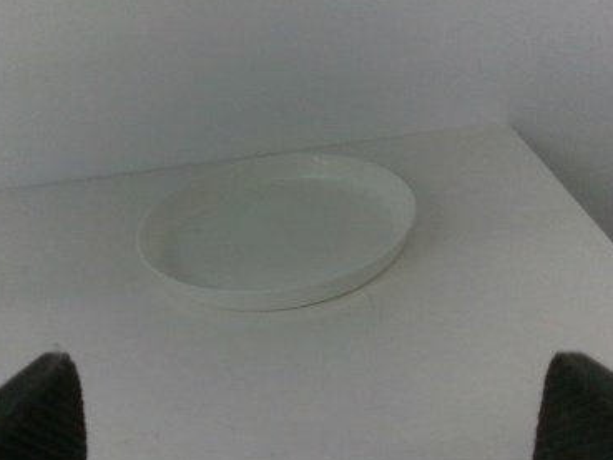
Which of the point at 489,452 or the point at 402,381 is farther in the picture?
the point at 402,381

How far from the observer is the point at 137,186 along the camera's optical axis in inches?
23.75

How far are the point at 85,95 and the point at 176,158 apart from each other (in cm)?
9.2

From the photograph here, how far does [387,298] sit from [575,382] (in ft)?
1.107

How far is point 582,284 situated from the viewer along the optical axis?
442 mm

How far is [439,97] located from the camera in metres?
0.628

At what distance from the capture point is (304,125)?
63.3cm

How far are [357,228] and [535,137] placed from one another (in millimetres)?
230

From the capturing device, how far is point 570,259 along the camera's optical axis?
46.5 centimetres

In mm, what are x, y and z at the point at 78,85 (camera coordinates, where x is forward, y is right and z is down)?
(600, -184, -117)

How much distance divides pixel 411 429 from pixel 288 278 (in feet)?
0.459

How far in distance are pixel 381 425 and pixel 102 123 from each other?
0.376m

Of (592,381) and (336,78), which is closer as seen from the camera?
(592,381)

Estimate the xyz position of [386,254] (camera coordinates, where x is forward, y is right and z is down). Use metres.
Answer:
(0.455, 0.048, 0.015)

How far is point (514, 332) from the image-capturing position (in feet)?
1.347

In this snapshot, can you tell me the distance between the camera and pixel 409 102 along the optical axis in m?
0.629

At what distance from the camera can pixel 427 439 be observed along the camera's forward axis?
352 mm

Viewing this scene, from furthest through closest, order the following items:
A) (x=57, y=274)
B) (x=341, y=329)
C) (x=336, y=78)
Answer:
(x=336, y=78), (x=57, y=274), (x=341, y=329)

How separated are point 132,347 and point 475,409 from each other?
0.616ft

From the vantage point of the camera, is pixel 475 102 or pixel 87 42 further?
pixel 475 102

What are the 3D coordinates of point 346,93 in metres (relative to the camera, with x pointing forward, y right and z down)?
(0.621, 0.033, -0.113)

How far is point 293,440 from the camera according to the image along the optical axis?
35.5 cm

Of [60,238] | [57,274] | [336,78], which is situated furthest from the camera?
[336,78]
